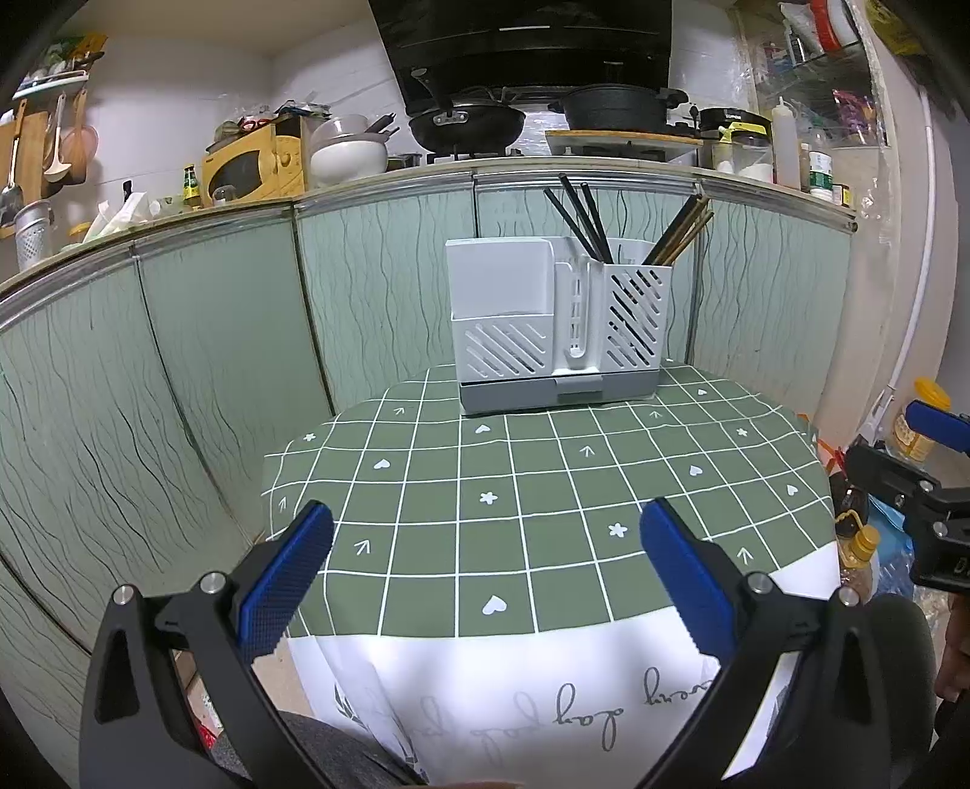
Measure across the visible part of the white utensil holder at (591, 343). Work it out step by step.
Physical span ~ 17.9 cm
Opposite edges: (558, 237), (567, 403)
Apparent span = sqrt((567 - 558)**2 + (403 - 237)**2) = 166 px
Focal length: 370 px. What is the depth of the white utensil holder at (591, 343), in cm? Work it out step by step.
Depth = focal length * physical span / apparent span = 370 * 17.9 / 166 = 39.9 cm
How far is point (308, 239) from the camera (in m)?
0.759
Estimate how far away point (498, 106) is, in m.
0.722
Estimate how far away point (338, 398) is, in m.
0.972
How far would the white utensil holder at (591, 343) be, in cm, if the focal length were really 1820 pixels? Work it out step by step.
Depth = focal length * physical span / apparent span = 1820 * 17.9 / 166 = 196.3 cm
